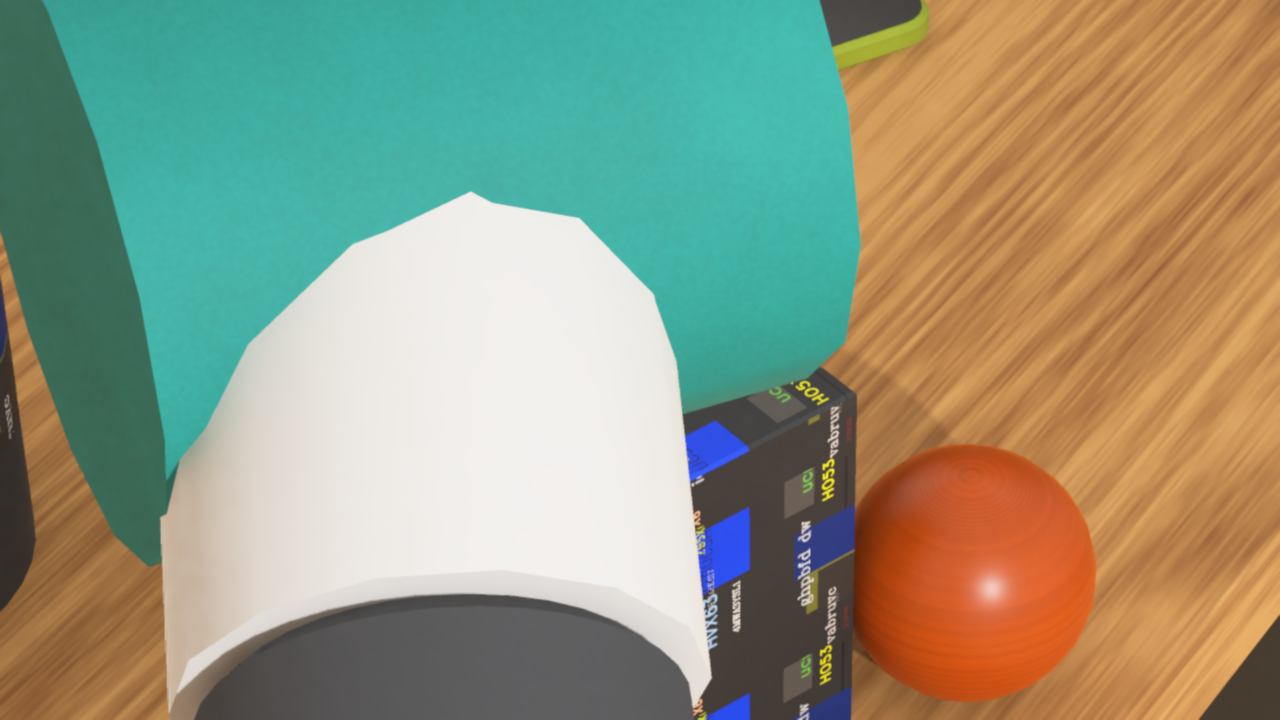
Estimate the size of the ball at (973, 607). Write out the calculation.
Actual size ~ 5.6 cm
Edges: (972, 701), (977, 444)
Size in the image = sqrt((977 - 972)**2 + (701 - 444)**2) = 257 px
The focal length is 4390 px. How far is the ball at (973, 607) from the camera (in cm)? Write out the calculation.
Distance from the camera = focal length * actual size / size in the image = 4390 * 5.6 / 257 = 95.7 cm
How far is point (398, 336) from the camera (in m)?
0.46
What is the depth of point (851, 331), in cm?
108.0
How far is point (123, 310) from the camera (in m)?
0.47
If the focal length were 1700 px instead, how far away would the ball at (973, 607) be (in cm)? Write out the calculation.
Distance from the camera = focal length * actual size / size in the image = 1700 * 5.6 / 257 = 37.0 cm
